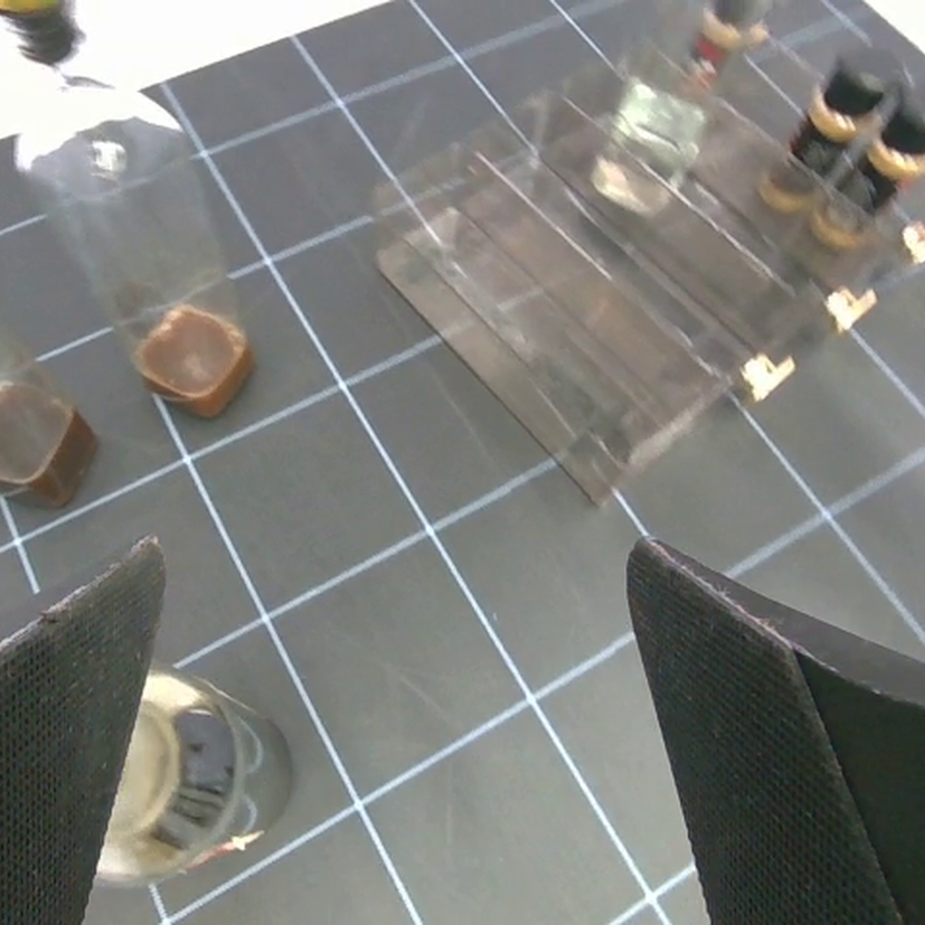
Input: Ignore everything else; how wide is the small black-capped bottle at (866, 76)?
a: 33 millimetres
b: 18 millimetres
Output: a: 33 millimetres
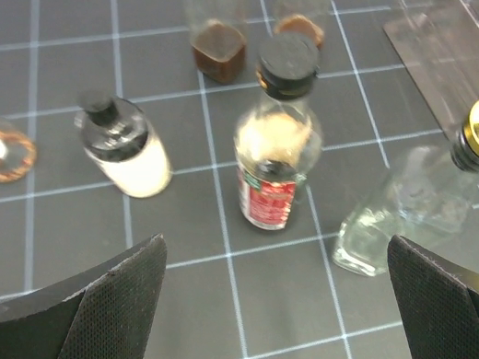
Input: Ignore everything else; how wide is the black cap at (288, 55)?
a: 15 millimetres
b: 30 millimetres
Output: b: 30 millimetres
